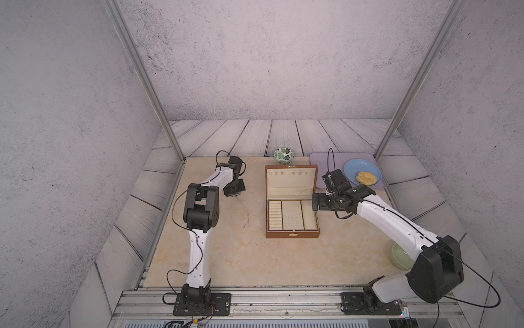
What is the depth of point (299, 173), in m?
0.93
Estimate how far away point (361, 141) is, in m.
1.19
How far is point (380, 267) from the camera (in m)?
0.83
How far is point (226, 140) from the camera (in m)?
1.18
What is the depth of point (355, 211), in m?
0.58
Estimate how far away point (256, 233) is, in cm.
93.0
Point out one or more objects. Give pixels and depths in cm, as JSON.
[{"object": "blue plate", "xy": [351, 169], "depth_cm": 113.1}]
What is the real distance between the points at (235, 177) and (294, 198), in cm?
30.6
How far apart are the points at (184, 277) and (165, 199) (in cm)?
56.1
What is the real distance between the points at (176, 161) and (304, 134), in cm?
77.4
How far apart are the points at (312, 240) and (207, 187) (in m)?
0.53
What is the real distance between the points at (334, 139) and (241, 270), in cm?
83.3
